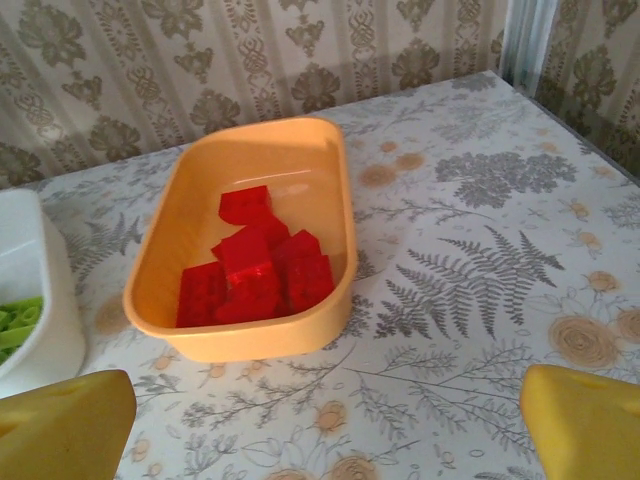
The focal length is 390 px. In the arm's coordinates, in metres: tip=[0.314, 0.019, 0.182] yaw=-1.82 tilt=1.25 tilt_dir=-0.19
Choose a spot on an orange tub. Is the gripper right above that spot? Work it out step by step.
Orange tub: pixel (201, 335)
Going straight down, the gripper lands: below the image
Offset right in the image ≈ -0.095 m
Offset up in the image ≈ 0.088 m
Image right, in the arm's axes = (cos(yaw), sin(yaw)) = (cos(-1.82), sin(-1.82)) = (-0.247, -0.969)
Image up, in the arm's axes = (-sin(yaw), cos(yaw)) = (0.969, -0.247)
Move = offset right × image right + offset up × image up = -0.095 × (-0.247, -0.969) + 0.088 × (0.969, -0.247) = (0.109, 0.070) m
New position = tip + move = (0.314, 0.019) + (0.109, 0.070) = (0.423, 0.089) m
Distance to move = √(0.109² + 0.070²) = 0.130 m
Lined up (within 0.02 m)? 0.130 ≥ 0.02, so no
